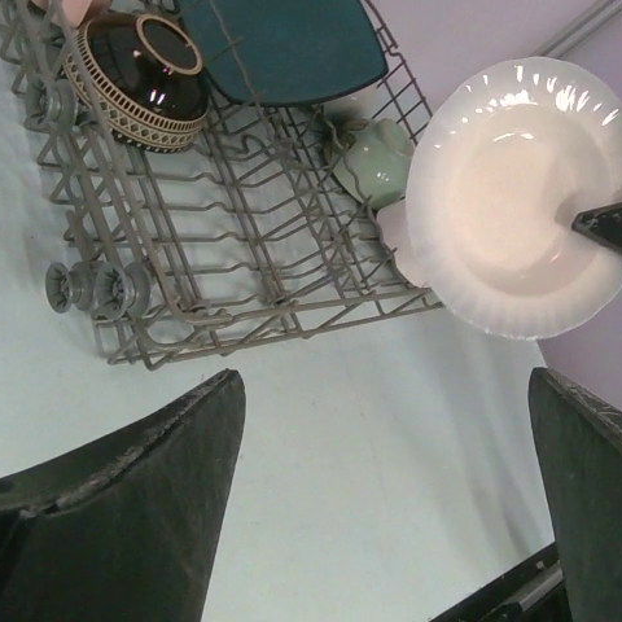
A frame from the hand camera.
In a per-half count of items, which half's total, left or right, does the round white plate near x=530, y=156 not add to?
left

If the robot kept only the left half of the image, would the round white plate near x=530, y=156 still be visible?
no

